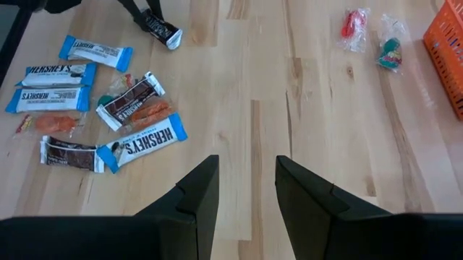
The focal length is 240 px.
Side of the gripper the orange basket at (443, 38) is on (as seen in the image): right
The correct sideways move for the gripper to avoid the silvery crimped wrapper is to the right.
